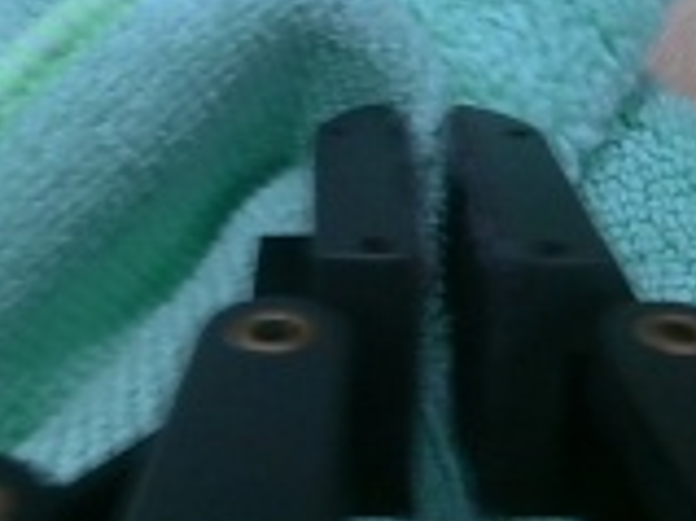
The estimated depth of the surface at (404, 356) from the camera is 80 millimetres.
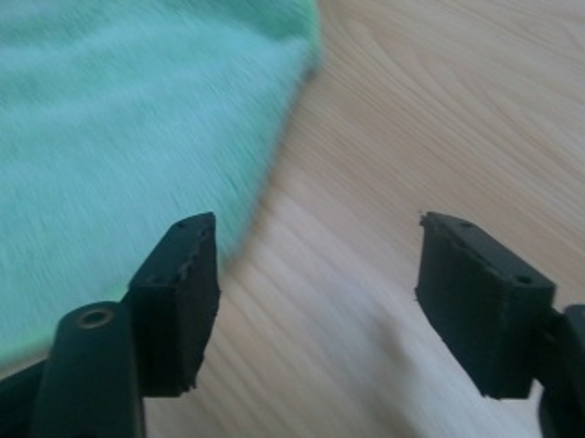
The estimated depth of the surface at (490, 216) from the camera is 152 millimetres.
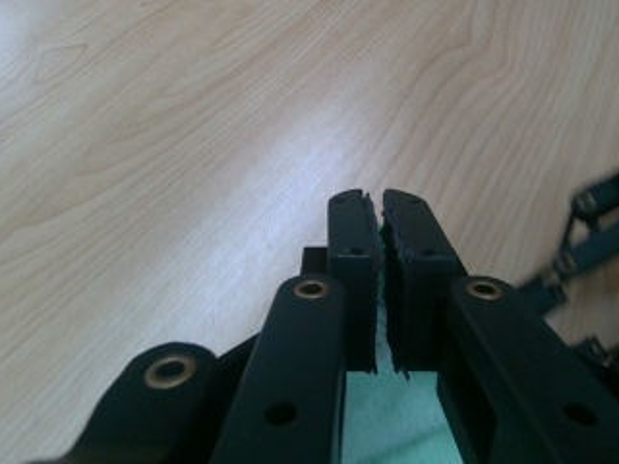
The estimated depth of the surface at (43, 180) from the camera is 191 millimetres.
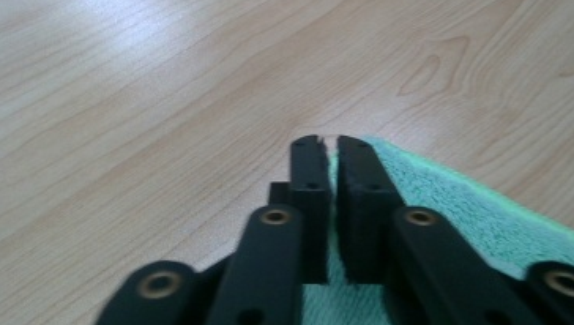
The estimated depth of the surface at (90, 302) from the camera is 123 millimetres.
